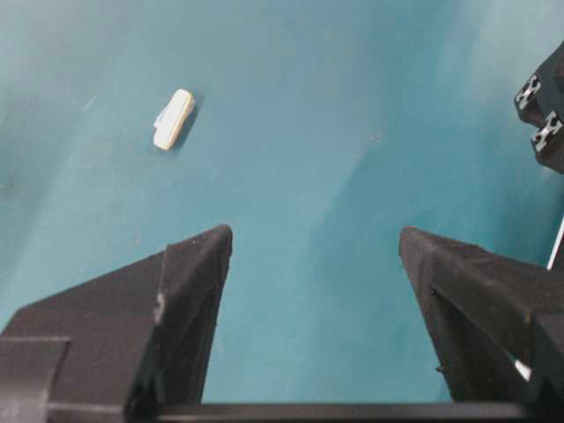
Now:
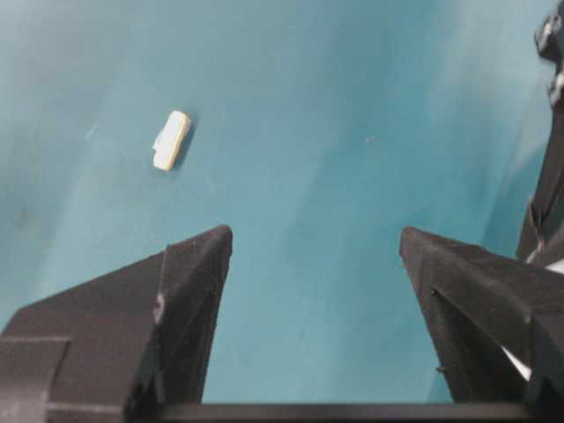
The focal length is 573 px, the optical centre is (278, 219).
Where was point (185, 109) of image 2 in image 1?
[190, 88]
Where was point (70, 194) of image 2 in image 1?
[63, 167]
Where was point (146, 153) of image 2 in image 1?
[146, 131]
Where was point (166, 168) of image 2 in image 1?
[166, 148]
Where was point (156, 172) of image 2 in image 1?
[155, 151]
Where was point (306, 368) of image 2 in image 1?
[297, 367]
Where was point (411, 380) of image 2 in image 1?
[404, 386]
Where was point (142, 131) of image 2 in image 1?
[143, 108]
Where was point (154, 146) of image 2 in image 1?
[155, 124]
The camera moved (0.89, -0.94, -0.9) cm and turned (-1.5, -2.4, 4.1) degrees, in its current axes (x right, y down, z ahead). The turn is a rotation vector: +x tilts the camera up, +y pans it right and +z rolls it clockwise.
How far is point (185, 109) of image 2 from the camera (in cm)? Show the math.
Same point in image 1: (190, 88)
Lens distortion: small
Corrected for the turn = (190, 88) rotated by (1.5, 2.4, -4.1) degrees = (204, 79)
Disparity in y = 79 - 109 = -30 px
Pixels from centre = 79 - 219 = -140 px
Depth = (focal length * move down - pixels from centre * move ahead) / disparity = (573 * (-0.94) - (-140) * (-0.9)) / (-30) = (-538.62 - 126) / (-30) = -664.62 / (-30) = 22.2 cm
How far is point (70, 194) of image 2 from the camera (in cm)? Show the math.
Same point in image 1: (63, 167)
Lens distortion: small
Corrected for the turn = (63, 167) rotated by (1.5, 2.4, -4.1) degrees = (86, 167)
Disparity in y = 167 - 194 = -27 px
Pixels from centre = 167 - 219 = -52 px
Depth = (focal length * move down - pixels from centre * move ahead) / disparity = (573 * (-0.94) - (-52) * (-0.9)) / (-27) = (-538.62 - 46.8) / (-27) = -585.42 / (-27) = 21.7 cm
